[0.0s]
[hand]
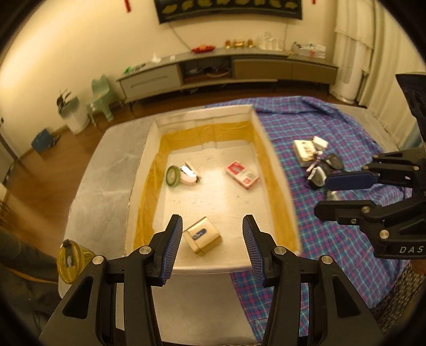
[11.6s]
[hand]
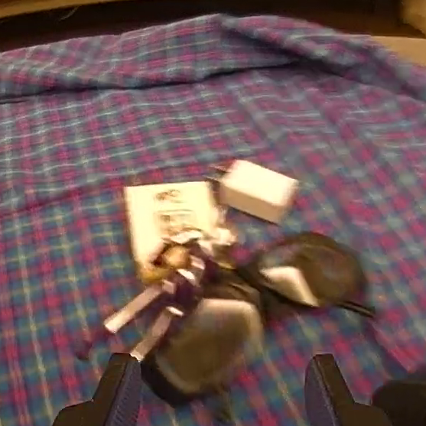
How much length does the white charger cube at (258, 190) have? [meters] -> The physical length of the white charger cube at (258, 190) comes to roughly 0.052 meters.
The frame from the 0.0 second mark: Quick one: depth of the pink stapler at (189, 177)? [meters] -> In camera coordinates, the pink stapler at (189, 177) has a depth of 0.353 meters.
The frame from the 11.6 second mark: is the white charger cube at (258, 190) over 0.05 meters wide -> Nope.
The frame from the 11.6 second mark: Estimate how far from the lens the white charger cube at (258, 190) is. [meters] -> The estimated depth of the white charger cube at (258, 190) from the camera is 0.306 meters.
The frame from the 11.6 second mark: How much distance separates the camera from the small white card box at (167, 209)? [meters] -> The small white card box at (167, 209) is at a depth of 0.282 meters.
